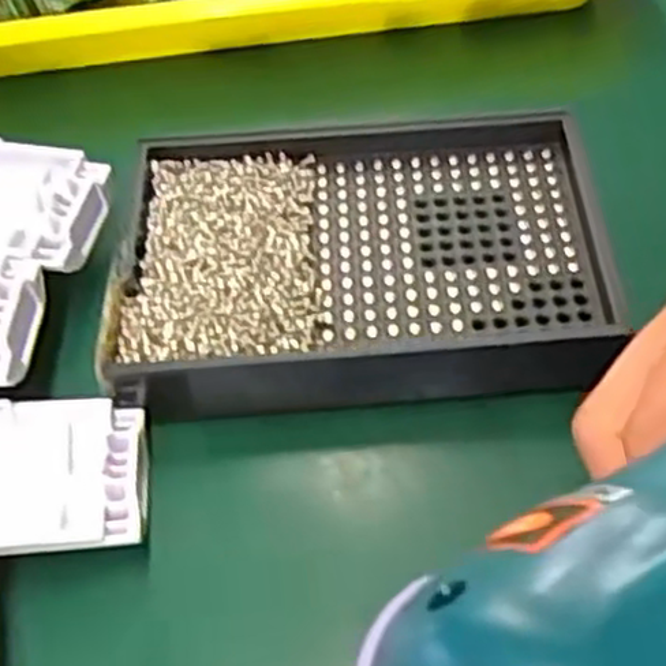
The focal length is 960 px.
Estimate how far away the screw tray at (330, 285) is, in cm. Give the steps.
Edge pixels: (103, 302), (614, 265)
Actual size ≈ 14.9 cm
Apparent size = √((614 − 103)² + (302 − 265)²) = 512 px
Distance from the camera = focal length × actual size / apparent size = 960 × 14.9 / 512 = 27.9 cm
